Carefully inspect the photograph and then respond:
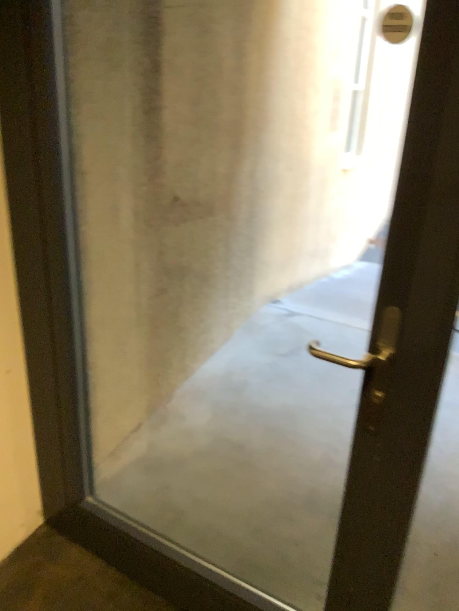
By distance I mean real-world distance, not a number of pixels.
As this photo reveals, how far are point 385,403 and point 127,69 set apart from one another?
1.42 meters

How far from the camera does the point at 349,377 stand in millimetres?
3064

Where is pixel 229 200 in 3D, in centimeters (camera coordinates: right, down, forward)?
(1, -61, 319)

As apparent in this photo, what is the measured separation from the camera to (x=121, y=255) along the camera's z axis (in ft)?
6.59

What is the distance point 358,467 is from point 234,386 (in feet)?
5.87

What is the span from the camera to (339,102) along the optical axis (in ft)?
10.2

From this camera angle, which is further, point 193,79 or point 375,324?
point 193,79

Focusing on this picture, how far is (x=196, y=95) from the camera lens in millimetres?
2549

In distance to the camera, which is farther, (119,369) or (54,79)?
(119,369)

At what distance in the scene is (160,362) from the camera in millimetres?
2631

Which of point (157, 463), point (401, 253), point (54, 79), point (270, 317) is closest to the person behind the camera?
point (401, 253)

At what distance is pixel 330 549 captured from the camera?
73.3 inches

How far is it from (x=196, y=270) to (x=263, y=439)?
98cm

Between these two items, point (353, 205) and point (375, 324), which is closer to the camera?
point (375, 324)

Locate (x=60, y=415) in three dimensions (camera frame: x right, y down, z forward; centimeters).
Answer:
(-55, 38, 167)

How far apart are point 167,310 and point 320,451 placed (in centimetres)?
103

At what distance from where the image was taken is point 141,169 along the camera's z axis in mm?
2086

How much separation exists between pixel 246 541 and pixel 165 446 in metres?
0.64

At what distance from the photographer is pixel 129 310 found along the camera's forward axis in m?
2.10

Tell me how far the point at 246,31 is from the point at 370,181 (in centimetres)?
115

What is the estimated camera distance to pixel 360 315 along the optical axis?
3.54m

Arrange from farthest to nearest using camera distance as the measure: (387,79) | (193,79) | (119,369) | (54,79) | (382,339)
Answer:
(387,79) → (193,79) → (119,369) → (54,79) → (382,339)

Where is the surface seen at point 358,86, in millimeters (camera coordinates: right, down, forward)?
(767, -1257, 3043)
